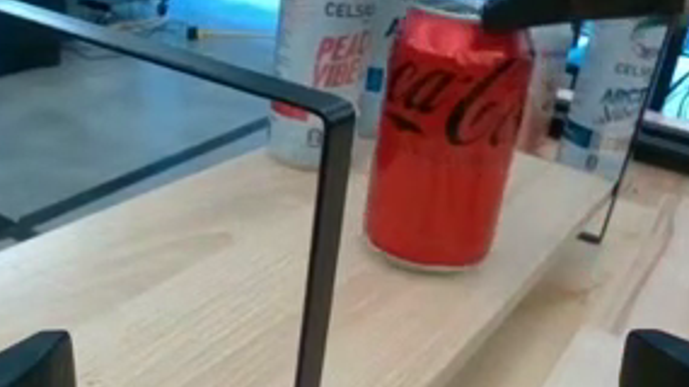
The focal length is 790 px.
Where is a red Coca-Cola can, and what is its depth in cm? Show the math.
Location: (446, 129)
Edges: (421, 267), (468, 20)
Size in pixels = √((468 − 421)² + (267 − 20)²) = 251 px
True size ≈ 12.1 cm
Depth = focal length × true size ÷ size in pixels = 790 × 12.1 ÷ 251 = 38.1 cm
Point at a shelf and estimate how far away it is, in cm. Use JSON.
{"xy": [226, 298], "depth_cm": 36.0}
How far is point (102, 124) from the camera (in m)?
2.863
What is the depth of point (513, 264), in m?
0.418
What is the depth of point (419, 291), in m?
0.379
